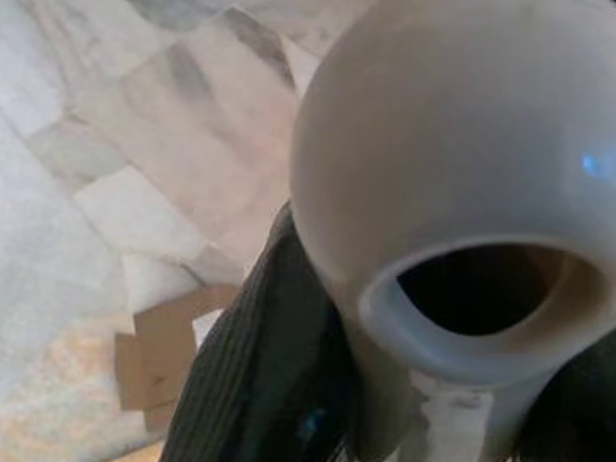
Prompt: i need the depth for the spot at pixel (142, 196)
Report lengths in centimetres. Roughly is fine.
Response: about 101 cm

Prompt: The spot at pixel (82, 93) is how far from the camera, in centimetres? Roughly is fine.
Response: about 108 cm

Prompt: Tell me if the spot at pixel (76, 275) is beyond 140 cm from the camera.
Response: no

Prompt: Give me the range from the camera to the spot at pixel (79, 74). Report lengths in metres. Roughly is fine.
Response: about 1.10 m

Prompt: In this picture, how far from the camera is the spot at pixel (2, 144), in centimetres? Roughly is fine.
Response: about 100 cm

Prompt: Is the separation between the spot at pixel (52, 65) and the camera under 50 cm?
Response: no

